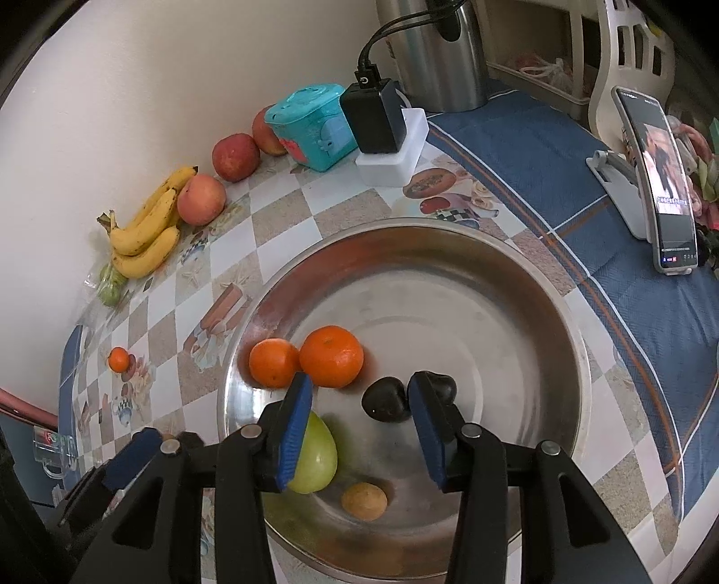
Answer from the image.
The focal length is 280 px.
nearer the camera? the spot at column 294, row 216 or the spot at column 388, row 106 spot at column 388, row 106
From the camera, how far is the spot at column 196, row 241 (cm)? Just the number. 32.4
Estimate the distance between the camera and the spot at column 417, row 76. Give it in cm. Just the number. 25.9
